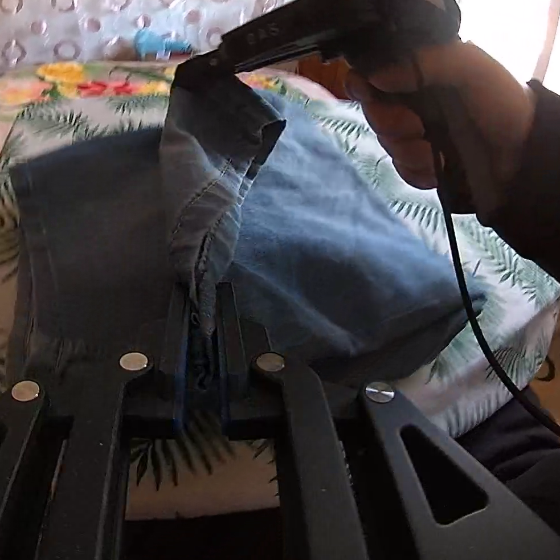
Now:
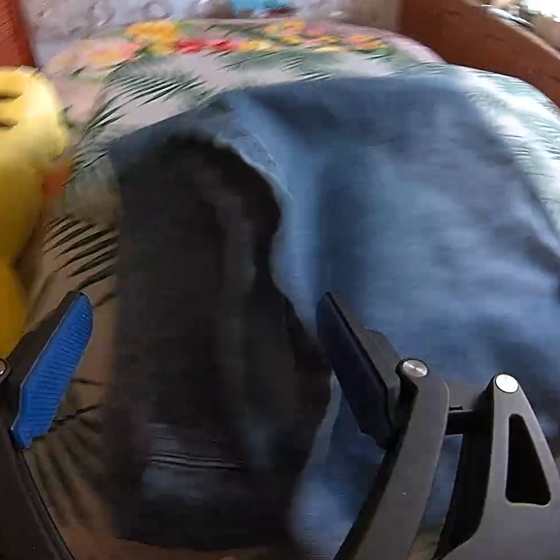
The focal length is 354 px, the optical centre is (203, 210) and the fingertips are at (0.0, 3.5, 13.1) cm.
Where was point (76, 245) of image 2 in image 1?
out of view
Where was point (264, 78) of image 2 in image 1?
[146, 119]
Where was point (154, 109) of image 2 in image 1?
[52, 144]
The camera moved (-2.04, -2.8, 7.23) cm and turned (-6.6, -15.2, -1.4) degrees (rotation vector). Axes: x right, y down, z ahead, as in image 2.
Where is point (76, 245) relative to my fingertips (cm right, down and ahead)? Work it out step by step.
Match in image 1: out of view, so can't triangulate
Depth by eye ≈ 19.1 cm
Right of the camera ≈ -7.2 cm
Down from the camera ≈ 2.0 cm
Offset = (right, down, depth) − fingertips = (-7.2, 2.0, 19.1) − (0.0, 3.5, 13.1) = (-7.2, -1.5, 6.0) cm
Between the fingers? no
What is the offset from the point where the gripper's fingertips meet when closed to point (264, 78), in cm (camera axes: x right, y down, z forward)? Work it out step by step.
Match in image 1: (146, 119)
Lens distortion: too large to triangulate
Depth by eye ≈ 32.1 cm
Right of the camera ≈ 5.9 cm
Down from the camera ≈ -12.7 cm
Offset = (right, down, depth) − fingertips = (5.9, -12.7, 32.1) − (0.0, 3.5, 13.1) = (5.9, -16.2, 19.0) cm
Between the fingers? no
